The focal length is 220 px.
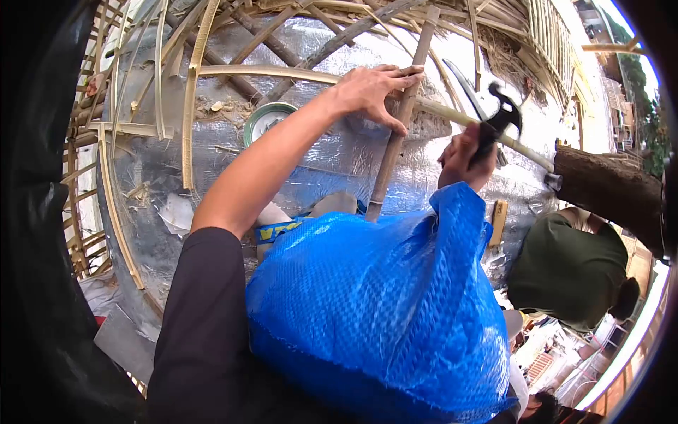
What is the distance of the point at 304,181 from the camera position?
0.457 metres

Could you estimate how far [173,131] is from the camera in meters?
0.319

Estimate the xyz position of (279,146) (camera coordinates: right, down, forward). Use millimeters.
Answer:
(-83, -76, 250)

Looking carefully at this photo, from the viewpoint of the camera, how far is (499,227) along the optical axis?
2.020 feet

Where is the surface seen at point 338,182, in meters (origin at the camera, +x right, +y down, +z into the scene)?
(-0.019, -0.056, 0.475)

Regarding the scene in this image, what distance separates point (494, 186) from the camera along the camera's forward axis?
0.578m

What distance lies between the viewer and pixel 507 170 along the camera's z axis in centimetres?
58.2

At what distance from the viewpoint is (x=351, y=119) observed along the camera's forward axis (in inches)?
16.41

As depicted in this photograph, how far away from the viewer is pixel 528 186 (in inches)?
24.39

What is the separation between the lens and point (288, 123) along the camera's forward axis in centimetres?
26.5

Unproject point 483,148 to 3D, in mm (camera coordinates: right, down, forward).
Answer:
(169, -74, 223)

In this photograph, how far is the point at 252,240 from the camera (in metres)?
0.455

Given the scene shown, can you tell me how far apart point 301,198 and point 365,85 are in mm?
268
